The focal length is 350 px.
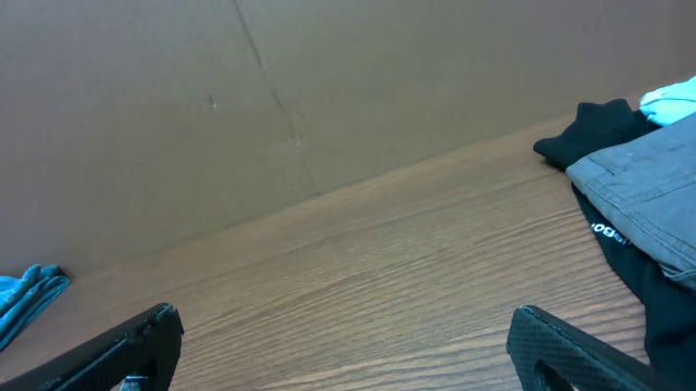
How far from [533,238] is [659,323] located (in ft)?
0.439

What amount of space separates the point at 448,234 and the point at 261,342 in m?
0.241

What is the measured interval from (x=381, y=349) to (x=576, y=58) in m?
0.531

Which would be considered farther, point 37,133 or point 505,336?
point 37,133

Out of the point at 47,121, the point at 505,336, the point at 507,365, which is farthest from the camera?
the point at 47,121

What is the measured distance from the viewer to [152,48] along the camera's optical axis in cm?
53.0

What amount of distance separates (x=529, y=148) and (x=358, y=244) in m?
0.296

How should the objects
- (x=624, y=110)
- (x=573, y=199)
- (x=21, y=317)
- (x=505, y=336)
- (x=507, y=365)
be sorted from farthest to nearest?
(x=21, y=317), (x=624, y=110), (x=573, y=199), (x=505, y=336), (x=507, y=365)

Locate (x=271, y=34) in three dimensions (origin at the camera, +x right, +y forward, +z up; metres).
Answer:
(-0.110, 0.524, 0.239)

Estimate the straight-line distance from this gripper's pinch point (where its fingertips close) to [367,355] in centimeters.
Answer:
23.9

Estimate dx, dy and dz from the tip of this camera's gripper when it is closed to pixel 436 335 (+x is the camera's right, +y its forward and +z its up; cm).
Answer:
(7.9, 20.5, -8.6)

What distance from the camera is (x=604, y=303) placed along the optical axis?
269 mm

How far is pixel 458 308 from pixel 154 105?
54.2 cm

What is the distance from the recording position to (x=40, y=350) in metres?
0.527

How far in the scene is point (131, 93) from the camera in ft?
1.837

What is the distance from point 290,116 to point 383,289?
0.333 m

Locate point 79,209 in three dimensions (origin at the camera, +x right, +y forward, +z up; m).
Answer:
(-0.500, 0.659, -0.028)

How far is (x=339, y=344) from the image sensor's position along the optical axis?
330 millimetres

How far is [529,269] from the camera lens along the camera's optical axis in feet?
1.065

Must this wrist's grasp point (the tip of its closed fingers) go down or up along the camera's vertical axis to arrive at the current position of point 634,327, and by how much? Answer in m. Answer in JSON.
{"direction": "down", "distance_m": 0.059}

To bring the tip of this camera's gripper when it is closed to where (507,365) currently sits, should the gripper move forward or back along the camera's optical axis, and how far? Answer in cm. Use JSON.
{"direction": "forward", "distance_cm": 16.0}

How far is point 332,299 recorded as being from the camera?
38.9cm

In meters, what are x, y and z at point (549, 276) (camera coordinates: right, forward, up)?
(0.181, 0.310, -0.073)

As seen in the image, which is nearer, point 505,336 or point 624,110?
point 505,336

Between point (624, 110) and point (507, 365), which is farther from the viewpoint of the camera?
point (624, 110)

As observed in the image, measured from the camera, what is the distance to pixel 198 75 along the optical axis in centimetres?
54.9

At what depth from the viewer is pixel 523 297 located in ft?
0.987
